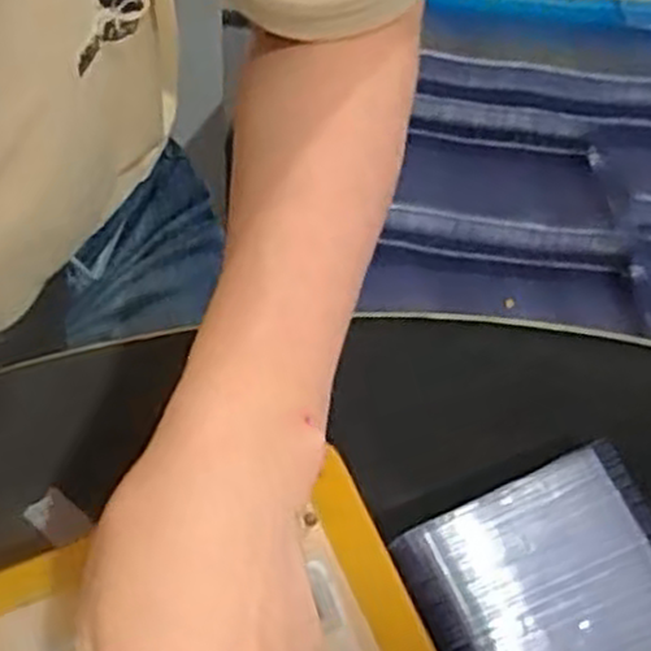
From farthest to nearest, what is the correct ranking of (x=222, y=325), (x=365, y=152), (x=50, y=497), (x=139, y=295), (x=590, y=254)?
1. (x=590, y=254)
2. (x=139, y=295)
3. (x=50, y=497)
4. (x=365, y=152)
5. (x=222, y=325)

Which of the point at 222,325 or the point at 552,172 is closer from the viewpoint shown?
the point at 222,325

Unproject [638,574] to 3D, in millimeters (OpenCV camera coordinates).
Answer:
(132, 107, 387)

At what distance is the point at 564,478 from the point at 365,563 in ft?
0.358

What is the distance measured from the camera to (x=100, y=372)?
414mm

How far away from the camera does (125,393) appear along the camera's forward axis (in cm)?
40.6

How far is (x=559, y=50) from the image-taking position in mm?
863

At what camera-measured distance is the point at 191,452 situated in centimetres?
25.9

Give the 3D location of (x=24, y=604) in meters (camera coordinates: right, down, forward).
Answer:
(-0.115, 0.106, 0.331)

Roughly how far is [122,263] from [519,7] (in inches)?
21.38

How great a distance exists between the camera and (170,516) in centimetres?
25.5

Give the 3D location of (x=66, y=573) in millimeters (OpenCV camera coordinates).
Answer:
(-100, 96, 338)

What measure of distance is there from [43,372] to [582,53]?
62.7 cm

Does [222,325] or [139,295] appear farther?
[139,295]

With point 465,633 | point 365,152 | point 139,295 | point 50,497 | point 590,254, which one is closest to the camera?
point 365,152

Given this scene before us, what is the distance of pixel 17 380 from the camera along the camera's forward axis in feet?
1.378

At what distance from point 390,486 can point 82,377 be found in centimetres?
15.3

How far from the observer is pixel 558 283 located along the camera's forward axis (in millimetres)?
667

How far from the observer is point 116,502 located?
259 millimetres

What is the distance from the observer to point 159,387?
1.326 ft

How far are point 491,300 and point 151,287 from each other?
0.259m

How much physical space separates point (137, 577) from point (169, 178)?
0.334 metres

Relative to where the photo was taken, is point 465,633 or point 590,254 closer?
point 465,633
